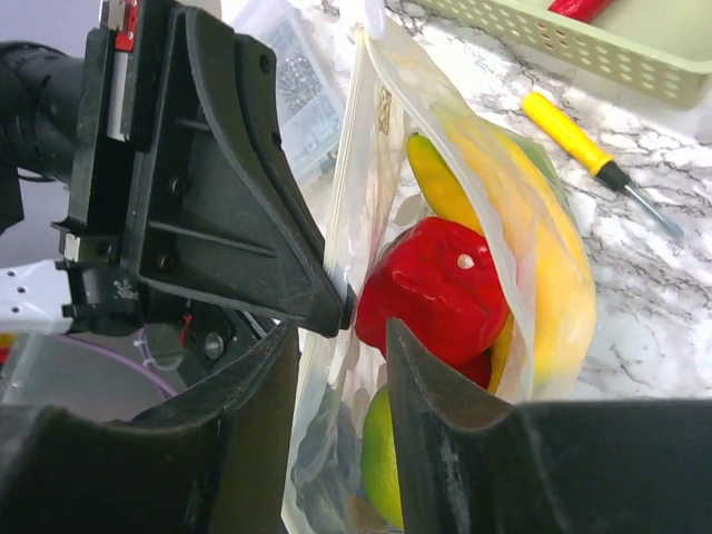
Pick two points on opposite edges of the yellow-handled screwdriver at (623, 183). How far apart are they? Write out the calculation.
Actual size ~ 14.7 cm
Edges: (525, 97), (682, 235)
Size in the image = sqrt((682 - 525)**2 + (235 - 97)**2) = 209 px
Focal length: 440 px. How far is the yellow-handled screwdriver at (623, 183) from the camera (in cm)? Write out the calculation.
Depth = focal length * actual size / size in the image = 440 * 14.7 / 209 = 30.9 cm
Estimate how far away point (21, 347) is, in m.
0.560
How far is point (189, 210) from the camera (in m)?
0.171
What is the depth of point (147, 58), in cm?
14.6
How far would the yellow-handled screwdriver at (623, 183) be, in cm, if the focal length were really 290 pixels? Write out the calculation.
Depth = focal length * actual size / size in the image = 290 * 14.7 / 209 = 20.4 cm
